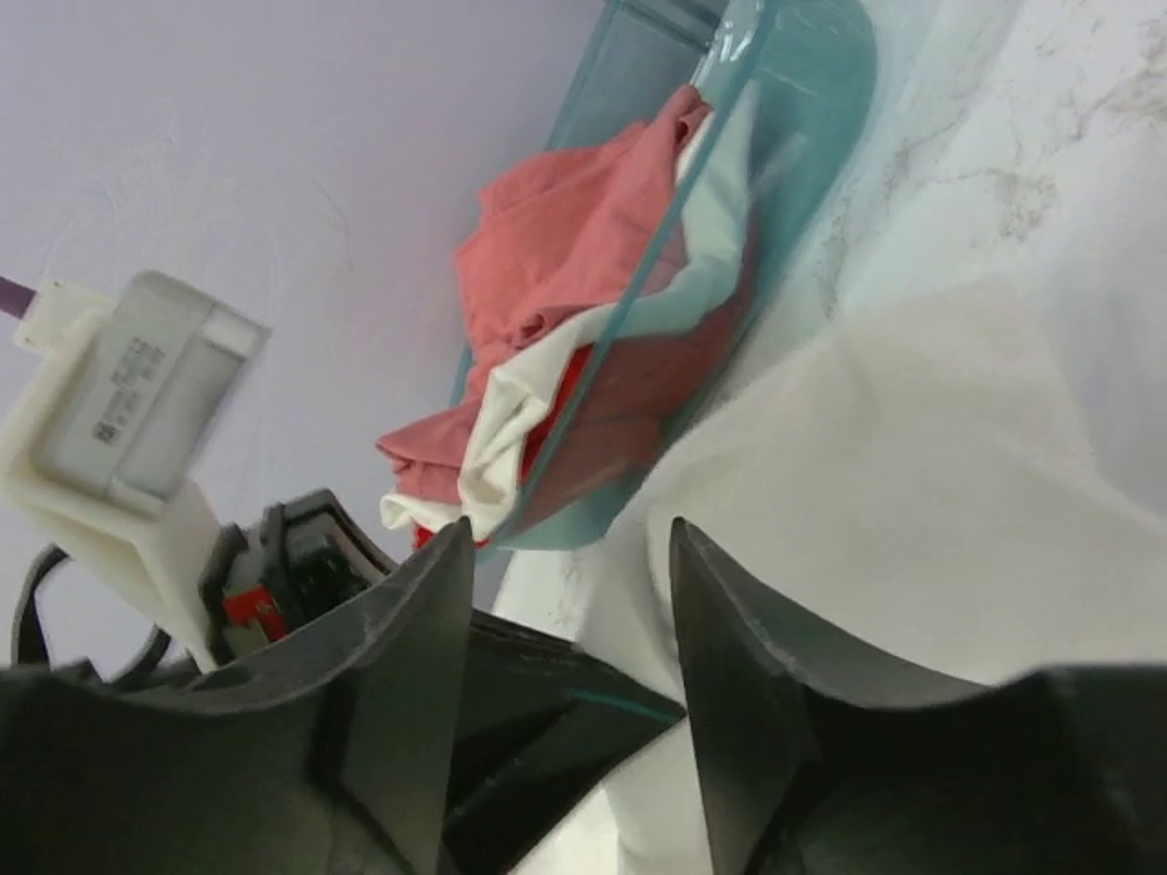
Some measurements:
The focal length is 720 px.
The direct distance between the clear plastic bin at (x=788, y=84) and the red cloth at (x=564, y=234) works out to 17.5 cm.
